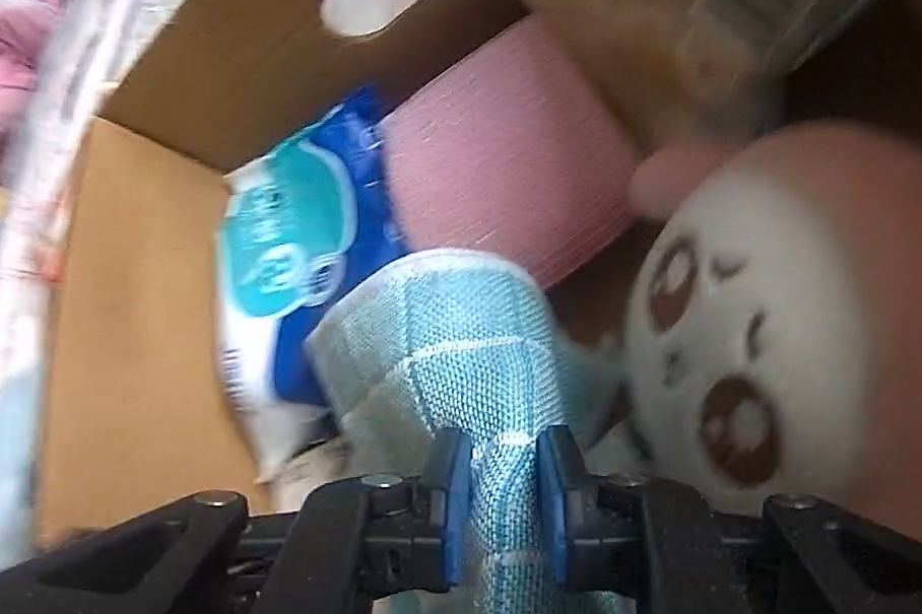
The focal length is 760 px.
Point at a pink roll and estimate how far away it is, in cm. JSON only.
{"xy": [507, 159], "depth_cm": 22.9}
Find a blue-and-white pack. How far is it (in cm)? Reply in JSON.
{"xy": [310, 223], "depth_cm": 26.7}
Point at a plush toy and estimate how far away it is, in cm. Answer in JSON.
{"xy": [834, 333], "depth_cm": 10.5}
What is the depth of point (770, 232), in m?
0.118
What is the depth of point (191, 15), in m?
0.265
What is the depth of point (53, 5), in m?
1.023
